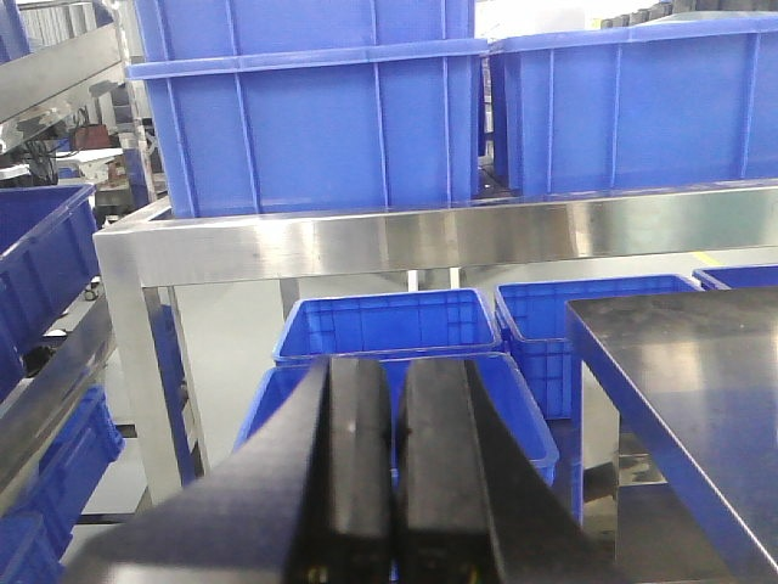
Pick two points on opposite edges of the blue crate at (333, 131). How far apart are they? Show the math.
Real size ≈ 32.3 cm
Opposite edges: (159, 145), (477, 121)
Size in the image = √((477 - 159)² + (145 - 121)²) = 319 px
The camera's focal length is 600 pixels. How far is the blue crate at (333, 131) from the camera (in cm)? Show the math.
Depth = focal length · real size / size in the image = 600 · 32.3 / 319 = 60.8 cm
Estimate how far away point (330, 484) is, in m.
0.087
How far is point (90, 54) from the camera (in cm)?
104.3
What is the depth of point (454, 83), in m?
0.579
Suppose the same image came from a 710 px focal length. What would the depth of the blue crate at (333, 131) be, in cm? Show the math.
Depth = focal length · real size / size in the image = 710 · 32.3 / 319 = 71.9 cm
